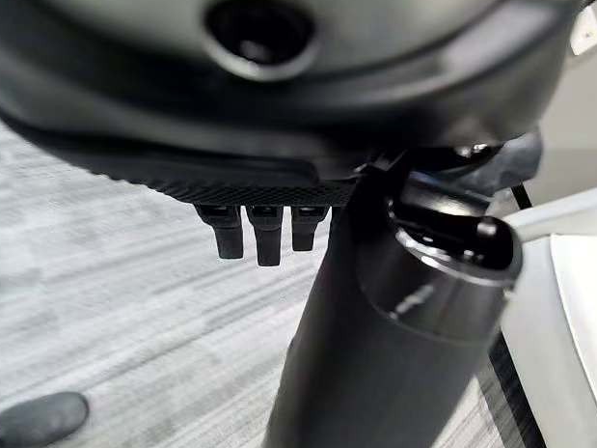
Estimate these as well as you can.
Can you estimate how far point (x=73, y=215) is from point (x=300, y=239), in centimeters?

Roughly 55.3 cm.

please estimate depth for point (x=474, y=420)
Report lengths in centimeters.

The camera is 78.9 cm from point (x=474, y=420).

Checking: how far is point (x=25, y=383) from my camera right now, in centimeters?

It's about 44.5 cm away.

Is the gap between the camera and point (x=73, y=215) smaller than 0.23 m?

No.

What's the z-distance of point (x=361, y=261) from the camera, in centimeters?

About 6.1 cm from the camera.

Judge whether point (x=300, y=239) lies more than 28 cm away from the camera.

No.

